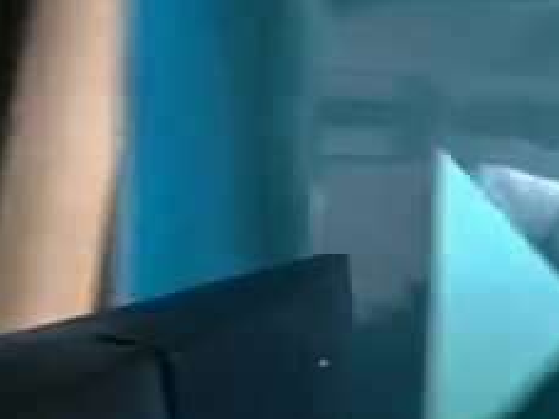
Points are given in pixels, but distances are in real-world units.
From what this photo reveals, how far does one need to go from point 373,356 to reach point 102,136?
0.080 m

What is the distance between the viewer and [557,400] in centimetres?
16.2

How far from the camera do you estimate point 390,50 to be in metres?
0.180

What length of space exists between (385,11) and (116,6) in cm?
6.5

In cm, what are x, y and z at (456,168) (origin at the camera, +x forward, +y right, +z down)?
(16.7, 3.8, -0.8)

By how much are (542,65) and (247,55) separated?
65 millimetres

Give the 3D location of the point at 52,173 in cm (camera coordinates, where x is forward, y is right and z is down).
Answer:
(19.9, -4.9, -0.9)

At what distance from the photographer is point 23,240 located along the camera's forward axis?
19.8 centimetres

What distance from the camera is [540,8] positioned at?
17.2cm

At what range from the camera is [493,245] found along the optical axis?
15.6cm

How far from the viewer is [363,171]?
0.583 feet

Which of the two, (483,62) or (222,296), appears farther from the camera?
(483,62)

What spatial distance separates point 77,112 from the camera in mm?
199

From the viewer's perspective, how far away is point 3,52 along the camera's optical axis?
0.649 ft

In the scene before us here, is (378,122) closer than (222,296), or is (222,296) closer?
(222,296)

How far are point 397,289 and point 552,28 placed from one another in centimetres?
6.8

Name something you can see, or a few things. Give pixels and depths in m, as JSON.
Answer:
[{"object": "pale cyan triangular block", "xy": [510, 319], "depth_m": 0.151}]
